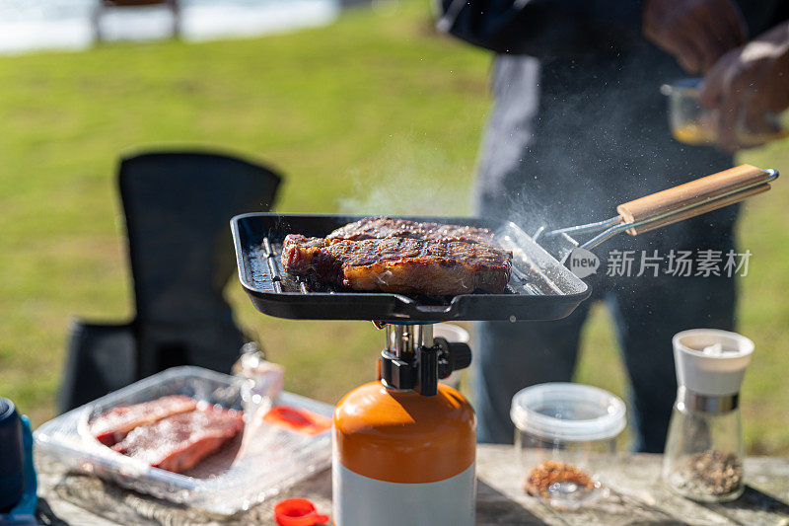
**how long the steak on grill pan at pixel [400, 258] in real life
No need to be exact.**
16 centimeters

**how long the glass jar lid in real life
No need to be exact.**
10 centimeters

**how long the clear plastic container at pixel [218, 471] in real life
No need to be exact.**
25 centimeters

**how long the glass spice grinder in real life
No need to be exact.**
14 centimeters

